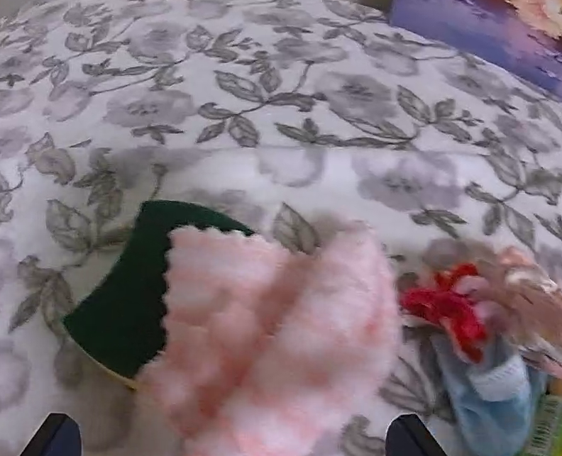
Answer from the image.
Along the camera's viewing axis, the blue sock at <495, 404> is 164mm out.
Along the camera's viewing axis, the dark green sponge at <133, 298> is 196mm out.
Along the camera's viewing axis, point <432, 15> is 417mm out.
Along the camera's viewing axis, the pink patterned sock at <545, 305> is 156mm out.
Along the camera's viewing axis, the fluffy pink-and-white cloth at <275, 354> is 157mm out.
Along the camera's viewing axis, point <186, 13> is 445mm out.
